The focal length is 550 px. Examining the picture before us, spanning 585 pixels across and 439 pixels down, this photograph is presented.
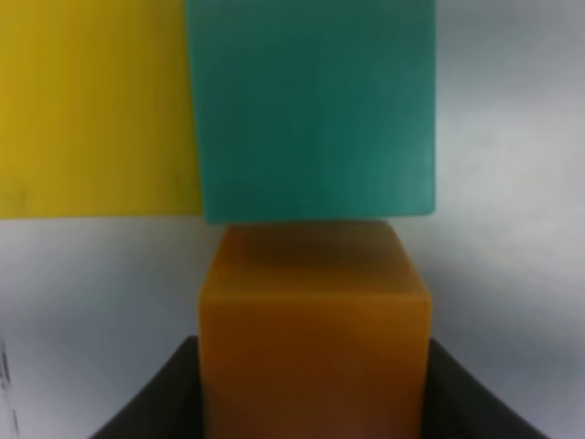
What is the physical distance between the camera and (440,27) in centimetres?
12.8

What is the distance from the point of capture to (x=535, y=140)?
5.16 inches

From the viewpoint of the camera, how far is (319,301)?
0.313ft

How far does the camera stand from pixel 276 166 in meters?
0.097

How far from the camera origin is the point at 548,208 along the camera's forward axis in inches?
5.29

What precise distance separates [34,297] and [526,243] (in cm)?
13.1

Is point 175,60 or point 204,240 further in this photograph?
point 204,240

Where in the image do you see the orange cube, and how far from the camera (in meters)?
(313,320), 0.096 meters

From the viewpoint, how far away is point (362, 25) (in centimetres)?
9.1

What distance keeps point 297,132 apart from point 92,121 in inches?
1.69

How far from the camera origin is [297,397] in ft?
0.327

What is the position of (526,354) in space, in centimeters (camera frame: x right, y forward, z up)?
(6.0, 14.4, -3.5)

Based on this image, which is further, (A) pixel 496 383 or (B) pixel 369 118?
(A) pixel 496 383

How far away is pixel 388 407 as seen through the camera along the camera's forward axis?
0.101 metres

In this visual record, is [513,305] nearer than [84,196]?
No

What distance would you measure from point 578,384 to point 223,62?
120mm

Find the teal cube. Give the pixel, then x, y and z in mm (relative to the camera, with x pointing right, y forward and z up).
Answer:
(311, 110), at (3, 94, 18)

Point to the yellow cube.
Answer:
(96,104)

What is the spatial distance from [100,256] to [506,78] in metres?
0.111

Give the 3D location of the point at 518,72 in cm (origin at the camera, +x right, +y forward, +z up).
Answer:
(5.2, 12.8, 3.3)
